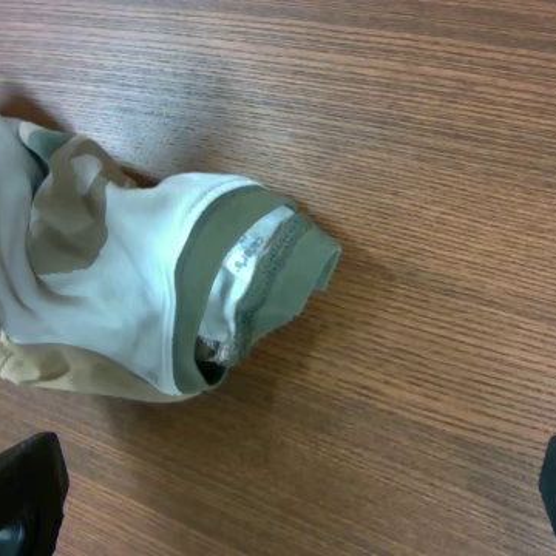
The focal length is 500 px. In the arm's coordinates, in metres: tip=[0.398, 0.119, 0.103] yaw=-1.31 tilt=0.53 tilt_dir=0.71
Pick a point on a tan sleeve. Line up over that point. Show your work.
Tan sleeve: pixel (47, 365)
Spot straight below the gripper: (385, 374)
Error right in the image ≈ -0.131 m
Error up in the image ≈ 0.004 m
Image right, in the arm's axes = (cos(yaw), sin(yaw)) = (cos(-1.31), sin(-1.31)) = (0.258, -0.966)
Image up, in the arm's axes = (-sin(yaw), cos(yaw)) = (0.966, 0.258)
Move = error right × image right + error up × image up = -0.131 × (0.258, -0.966) + 0.004 × (0.966, 0.258) = (-0.030, 0.128) m
Goal = tip + move = (0.398, 0.119) + (-0.030, 0.128) = (0.368, 0.247) m
Length of the move = √((-0.030)² + 0.128²) = 0.131 m
Lined up before moving (within 0.02 m)? 0.131 ≥ 0.02, so no
